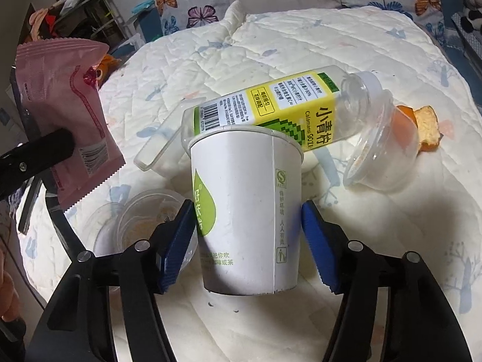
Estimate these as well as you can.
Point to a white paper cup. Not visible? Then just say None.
x=246, y=213
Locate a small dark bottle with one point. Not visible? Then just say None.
None
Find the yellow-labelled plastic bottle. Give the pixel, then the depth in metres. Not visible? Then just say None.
x=280, y=106, 0.136 metres
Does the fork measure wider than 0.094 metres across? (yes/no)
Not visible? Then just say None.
None
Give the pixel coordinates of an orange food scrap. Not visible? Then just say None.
x=421, y=127
